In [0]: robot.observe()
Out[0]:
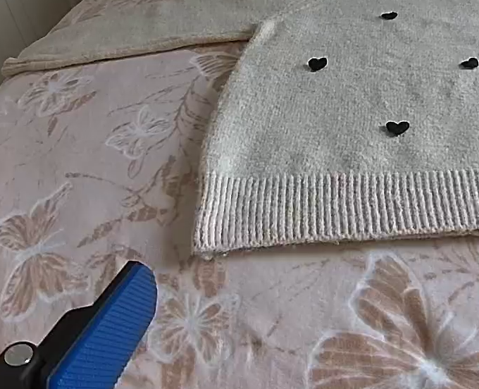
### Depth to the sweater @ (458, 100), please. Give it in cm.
34.2 centimetres

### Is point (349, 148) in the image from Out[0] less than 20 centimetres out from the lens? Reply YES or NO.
NO

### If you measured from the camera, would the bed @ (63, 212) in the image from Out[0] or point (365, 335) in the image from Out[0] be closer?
point (365, 335) in the image from Out[0]

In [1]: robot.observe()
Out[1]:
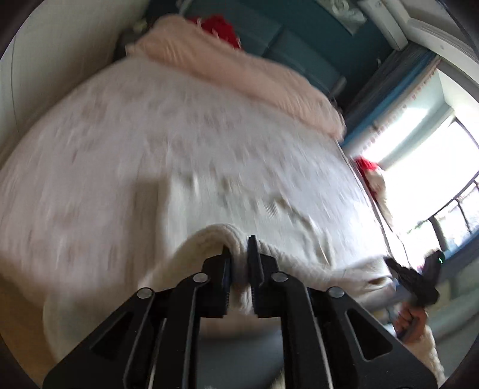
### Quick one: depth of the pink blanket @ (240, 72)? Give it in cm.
85.1 centimetres

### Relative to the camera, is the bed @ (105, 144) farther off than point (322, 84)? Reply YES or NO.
NO

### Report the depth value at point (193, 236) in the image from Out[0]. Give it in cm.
30.5 centimetres

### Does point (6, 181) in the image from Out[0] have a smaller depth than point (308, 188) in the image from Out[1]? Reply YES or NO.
YES

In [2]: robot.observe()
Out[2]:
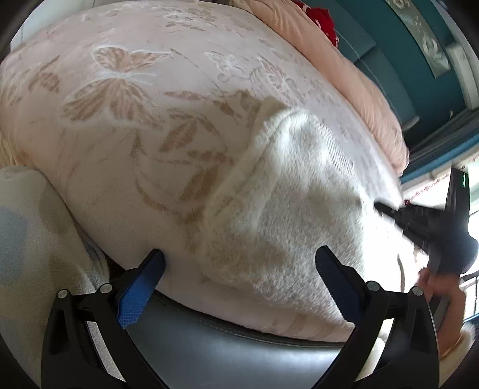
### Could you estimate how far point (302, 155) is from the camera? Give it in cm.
16.5 centimetres

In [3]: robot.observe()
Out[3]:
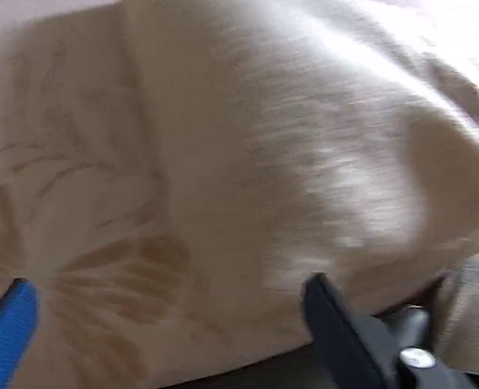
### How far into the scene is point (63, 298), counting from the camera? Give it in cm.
16.4 centimetres

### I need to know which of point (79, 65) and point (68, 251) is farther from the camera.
point (79, 65)

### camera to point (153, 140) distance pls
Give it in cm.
21.9 centimetres

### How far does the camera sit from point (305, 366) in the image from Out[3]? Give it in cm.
20.8 centimetres

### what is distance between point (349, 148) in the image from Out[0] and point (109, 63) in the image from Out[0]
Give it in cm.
35.2 centimetres

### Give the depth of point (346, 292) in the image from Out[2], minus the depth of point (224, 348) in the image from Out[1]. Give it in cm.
-19.1 centimetres

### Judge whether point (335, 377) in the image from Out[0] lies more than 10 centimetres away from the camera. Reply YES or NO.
YES

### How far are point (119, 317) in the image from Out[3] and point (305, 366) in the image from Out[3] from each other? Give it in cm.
10.8 centimetres

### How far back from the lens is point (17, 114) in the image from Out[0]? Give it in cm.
49.9 centimetres

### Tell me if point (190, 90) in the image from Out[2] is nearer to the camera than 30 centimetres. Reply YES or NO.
YES

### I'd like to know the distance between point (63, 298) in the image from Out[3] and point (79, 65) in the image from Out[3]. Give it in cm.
15.4 centimetres

